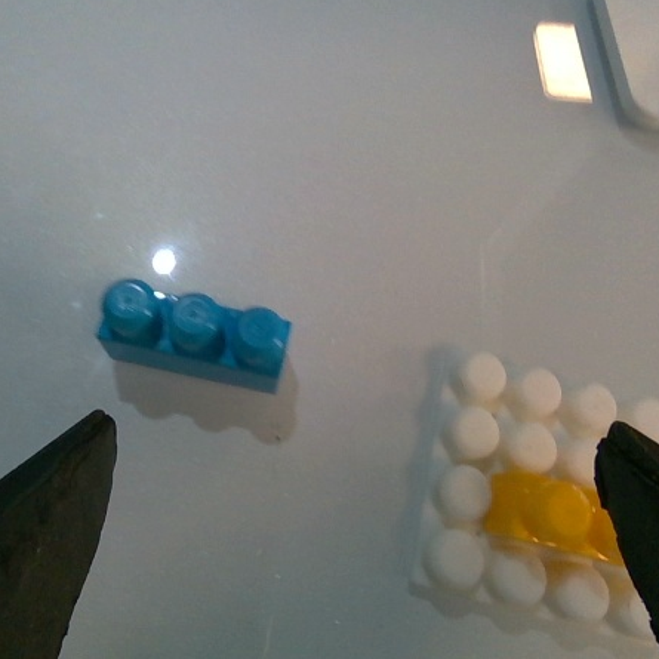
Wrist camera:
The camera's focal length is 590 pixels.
Centering the claw on the yellow block seen at (539, 511) means moving it 0.100 m right and 0.143 m down.
Counting only the direction the gripper points, the yellow block seen at (539, 511) is ahead of the jaw tips by 0.108 m.
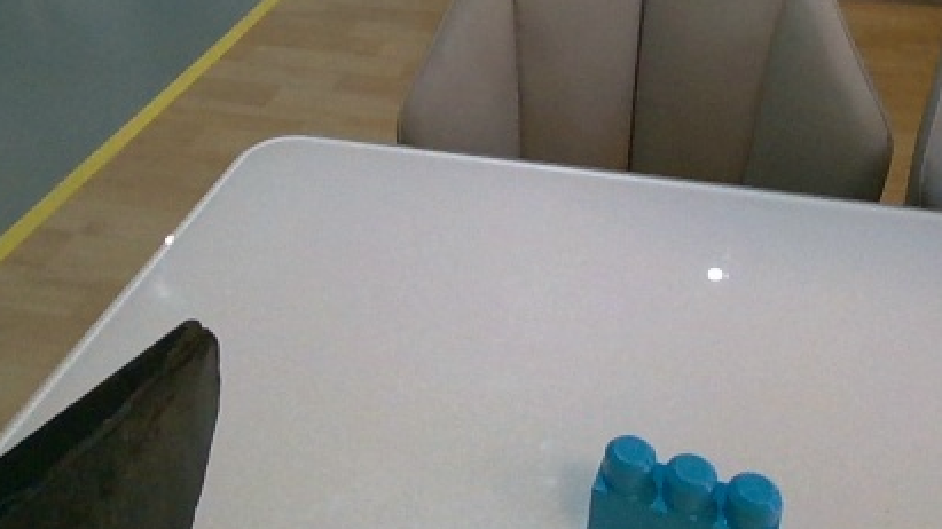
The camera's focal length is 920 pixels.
Centering the claw on the blue brick seen at (684, 511) means moving it 0.080 m right and 0.302 m down.
Counting only the direction the gripper points, the blue brick seen at (684, 511) is ahead of the jaw tips by 0.227 m.
